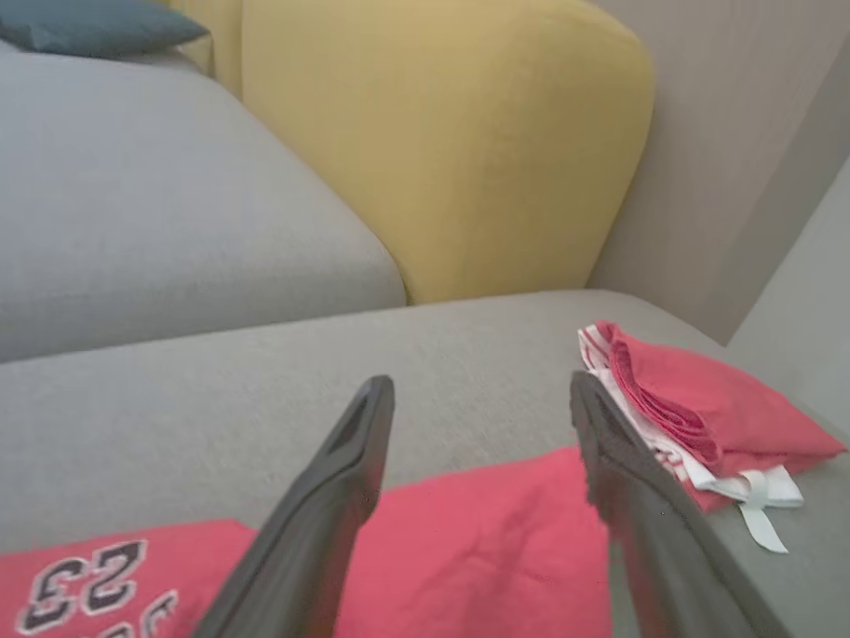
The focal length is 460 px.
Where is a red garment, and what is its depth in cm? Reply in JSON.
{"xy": [713, 406], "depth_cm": 34.7}
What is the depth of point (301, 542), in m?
0.066
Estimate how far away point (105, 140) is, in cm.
61.4
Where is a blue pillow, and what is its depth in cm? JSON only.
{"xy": [84, 24], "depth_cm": 105.7}
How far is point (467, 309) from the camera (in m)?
0.491
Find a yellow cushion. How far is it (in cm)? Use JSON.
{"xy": [461, 101], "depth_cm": 53.0}
